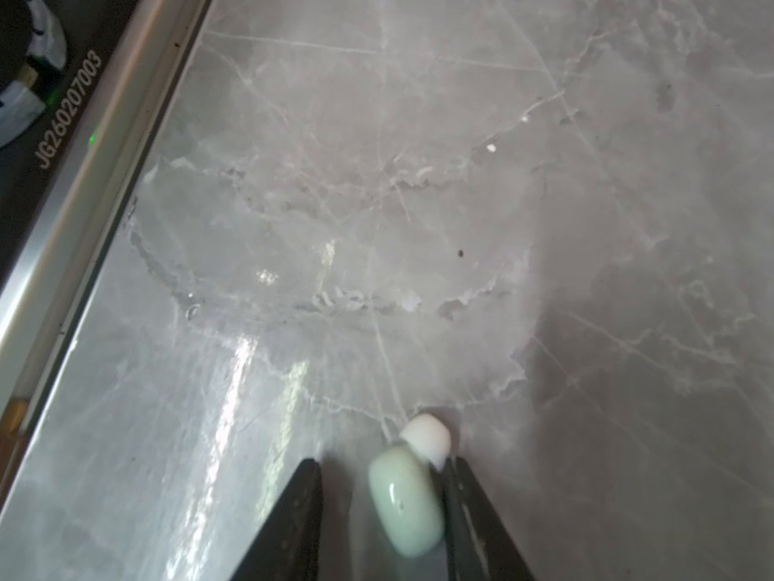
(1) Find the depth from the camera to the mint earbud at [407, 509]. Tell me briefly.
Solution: It's roughly 9.2 cm from the lens.
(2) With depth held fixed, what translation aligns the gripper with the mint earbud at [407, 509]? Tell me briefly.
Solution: 0.7 cm right and 0.4 cm down.
